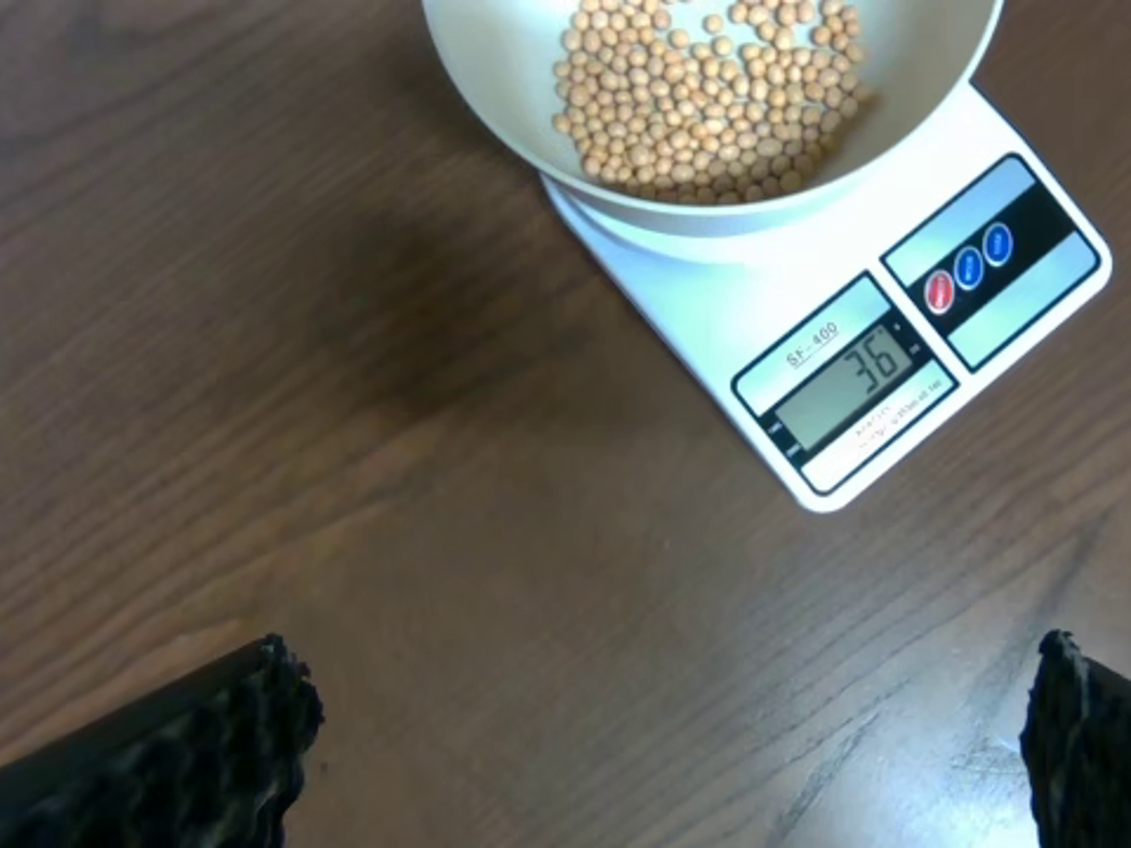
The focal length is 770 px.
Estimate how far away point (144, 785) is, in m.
0.07
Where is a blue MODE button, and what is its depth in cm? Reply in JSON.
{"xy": [995, 236], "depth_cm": 28.9}
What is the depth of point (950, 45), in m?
0.23
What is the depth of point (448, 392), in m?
0.31
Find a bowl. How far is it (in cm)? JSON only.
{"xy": [498, 36], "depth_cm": 25.5}
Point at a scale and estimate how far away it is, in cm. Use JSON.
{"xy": [844, 319], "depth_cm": 28.6}
